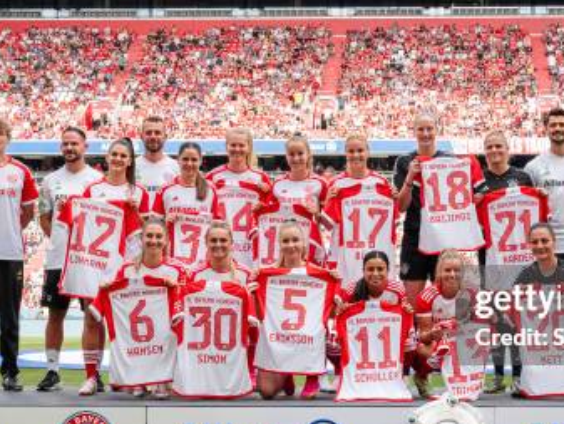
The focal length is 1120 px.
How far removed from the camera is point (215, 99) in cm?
3867

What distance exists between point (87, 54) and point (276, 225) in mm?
33824

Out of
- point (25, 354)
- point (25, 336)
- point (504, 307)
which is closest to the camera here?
point (504, 307)

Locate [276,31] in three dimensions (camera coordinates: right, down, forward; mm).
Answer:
(-184, -6762, 41904)

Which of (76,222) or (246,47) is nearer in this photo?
(76,222)

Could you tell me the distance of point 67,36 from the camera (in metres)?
42.7

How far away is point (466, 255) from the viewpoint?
8.69 m

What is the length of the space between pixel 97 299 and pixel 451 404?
2.90 meters

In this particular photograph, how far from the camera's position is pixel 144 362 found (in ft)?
27.6

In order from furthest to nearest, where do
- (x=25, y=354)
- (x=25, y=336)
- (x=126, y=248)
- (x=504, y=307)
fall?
(x=25, y=336) > (x=25, y=354) > (x=126, y=248) > (x=504, y=307)

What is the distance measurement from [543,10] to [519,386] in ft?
116

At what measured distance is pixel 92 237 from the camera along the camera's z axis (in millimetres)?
8954

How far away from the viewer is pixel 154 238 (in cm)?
835

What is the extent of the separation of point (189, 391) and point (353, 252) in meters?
1.87

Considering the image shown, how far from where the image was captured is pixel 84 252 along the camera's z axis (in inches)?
353

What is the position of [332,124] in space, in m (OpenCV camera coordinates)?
(1.66, -2.87, 36.83)

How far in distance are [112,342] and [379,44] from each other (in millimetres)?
33321

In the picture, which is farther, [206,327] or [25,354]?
[25,354]

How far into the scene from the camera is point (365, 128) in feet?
120

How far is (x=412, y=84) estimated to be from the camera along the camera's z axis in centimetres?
3845

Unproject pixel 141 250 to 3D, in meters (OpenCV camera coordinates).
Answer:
(-1.08, 0.30, 8.77)

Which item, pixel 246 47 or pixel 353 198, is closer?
pixel 353 198

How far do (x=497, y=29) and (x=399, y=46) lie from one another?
3735 mm
